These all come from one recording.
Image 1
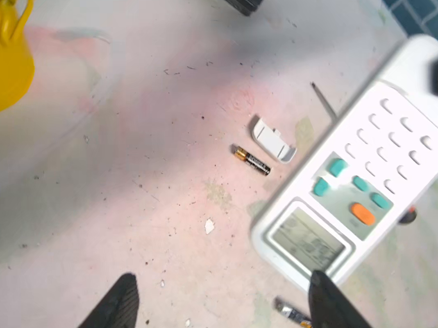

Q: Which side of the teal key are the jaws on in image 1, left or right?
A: left
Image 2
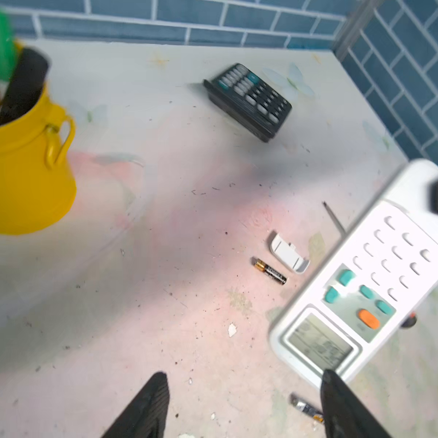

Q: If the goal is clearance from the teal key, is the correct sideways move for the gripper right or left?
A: left
